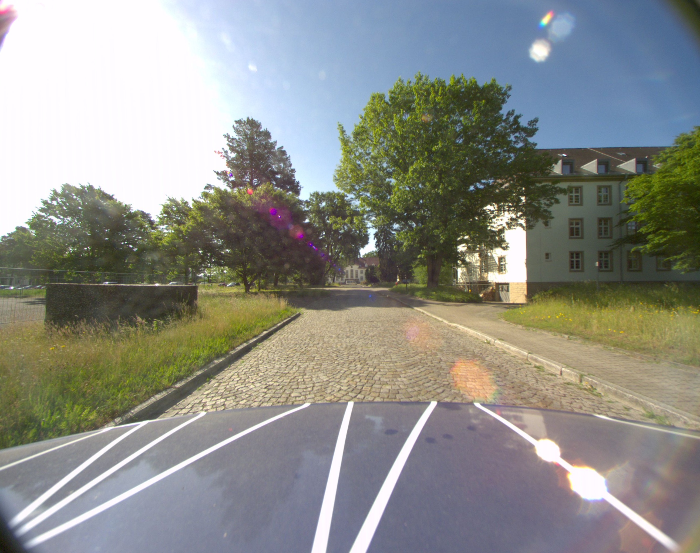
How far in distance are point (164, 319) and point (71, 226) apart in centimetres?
3068

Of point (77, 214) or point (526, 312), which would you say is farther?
point (77, 214)

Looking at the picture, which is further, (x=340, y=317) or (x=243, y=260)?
(x=243, y=260)

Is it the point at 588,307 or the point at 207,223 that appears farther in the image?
the point at 207,223

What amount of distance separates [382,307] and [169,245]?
18710mm

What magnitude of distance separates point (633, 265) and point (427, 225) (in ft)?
82.0

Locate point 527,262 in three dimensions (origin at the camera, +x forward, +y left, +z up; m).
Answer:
(25.91, -18.60, 1.79)

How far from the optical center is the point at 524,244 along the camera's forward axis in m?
26.2

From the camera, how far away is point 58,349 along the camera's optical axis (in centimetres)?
406

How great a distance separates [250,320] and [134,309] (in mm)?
2894

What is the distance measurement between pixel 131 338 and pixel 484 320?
11022mm

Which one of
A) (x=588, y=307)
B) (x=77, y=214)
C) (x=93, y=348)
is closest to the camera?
(x=93, y=348)

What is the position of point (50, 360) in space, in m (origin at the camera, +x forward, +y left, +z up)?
(3.63, 4.44, -1.19)

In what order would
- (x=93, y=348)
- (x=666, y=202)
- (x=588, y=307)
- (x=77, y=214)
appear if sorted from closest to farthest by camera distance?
(x=93, y=348), (x=588, y=307), (x=666, y=202), (x=77, y=214)

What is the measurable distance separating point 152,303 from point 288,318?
4628 millimetres

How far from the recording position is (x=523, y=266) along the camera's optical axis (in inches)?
1045

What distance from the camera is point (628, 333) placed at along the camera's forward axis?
18.9 feet

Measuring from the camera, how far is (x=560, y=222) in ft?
84.8

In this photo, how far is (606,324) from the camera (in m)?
6.36

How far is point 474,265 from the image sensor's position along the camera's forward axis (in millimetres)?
36957

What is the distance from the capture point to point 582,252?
85.1 feet

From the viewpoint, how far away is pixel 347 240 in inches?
2335

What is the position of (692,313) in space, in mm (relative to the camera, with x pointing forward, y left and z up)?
(7715, -10698, -1077)
